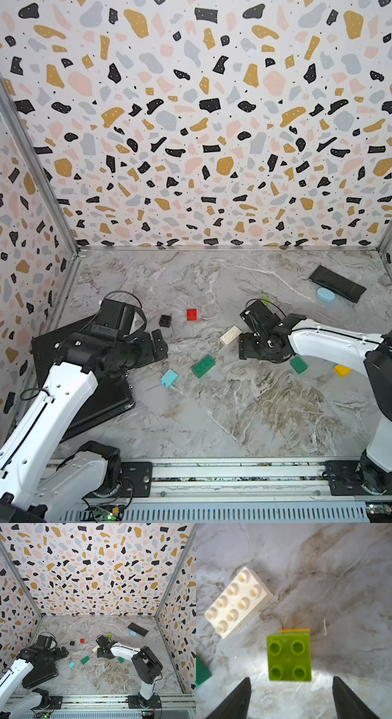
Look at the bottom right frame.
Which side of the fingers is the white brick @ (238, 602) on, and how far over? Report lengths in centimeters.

left: 5.0

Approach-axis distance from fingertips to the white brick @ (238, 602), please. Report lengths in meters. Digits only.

0.034

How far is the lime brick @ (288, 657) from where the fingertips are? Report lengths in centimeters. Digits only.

3.2

